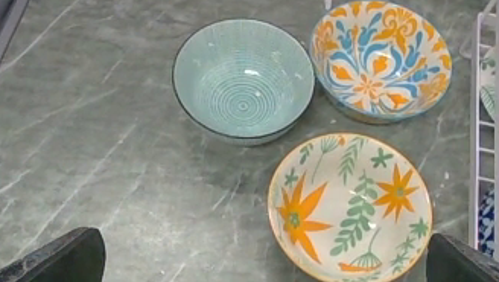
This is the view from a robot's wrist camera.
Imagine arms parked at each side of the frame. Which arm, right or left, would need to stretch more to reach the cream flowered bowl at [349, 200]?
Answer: Left
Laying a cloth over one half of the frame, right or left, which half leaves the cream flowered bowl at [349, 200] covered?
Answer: Right
